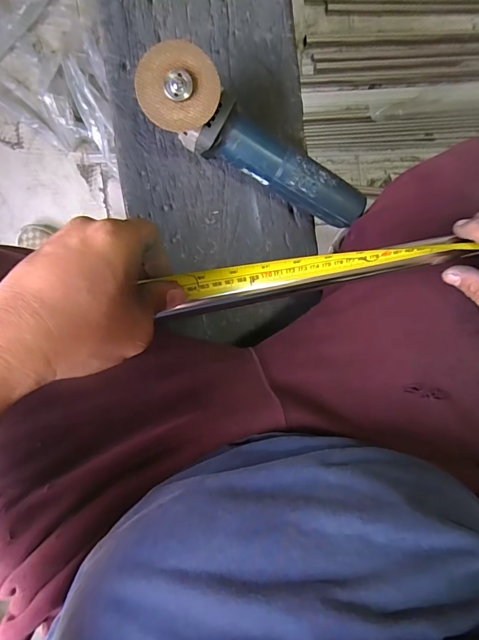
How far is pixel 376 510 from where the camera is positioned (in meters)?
0.246

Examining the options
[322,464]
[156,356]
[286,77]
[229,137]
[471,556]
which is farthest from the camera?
[286,77]

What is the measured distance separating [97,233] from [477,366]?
33.5cm

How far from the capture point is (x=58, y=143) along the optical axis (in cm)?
83.5

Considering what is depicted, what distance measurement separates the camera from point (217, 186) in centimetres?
51.7

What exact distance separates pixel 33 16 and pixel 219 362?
0.862 m

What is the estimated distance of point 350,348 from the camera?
14.91 inches

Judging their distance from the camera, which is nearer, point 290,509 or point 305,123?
point 290,509

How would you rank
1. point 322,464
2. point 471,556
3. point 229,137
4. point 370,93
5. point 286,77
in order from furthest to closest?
point 370,93
point 286,77
point 229,137
point 322,464
point 471,556

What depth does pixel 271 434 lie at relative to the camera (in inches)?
13.86

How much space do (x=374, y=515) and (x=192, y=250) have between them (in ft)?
1.250

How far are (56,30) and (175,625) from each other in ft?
3.378

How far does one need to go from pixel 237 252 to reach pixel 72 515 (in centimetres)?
35.1

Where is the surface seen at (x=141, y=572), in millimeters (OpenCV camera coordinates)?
(-61, 157, 242)

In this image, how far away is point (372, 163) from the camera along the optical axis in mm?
946

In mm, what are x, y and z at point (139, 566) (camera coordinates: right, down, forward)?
(-63, 156, 246)

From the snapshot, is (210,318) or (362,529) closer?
(362,529)

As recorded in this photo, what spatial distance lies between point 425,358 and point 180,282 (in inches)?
9.11

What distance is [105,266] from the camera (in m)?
0.228

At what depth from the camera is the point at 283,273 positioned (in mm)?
313

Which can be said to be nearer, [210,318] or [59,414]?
[59,414]

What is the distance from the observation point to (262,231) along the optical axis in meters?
0.525

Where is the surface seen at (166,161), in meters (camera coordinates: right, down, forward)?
(-0.094, -0.204, 0.503)
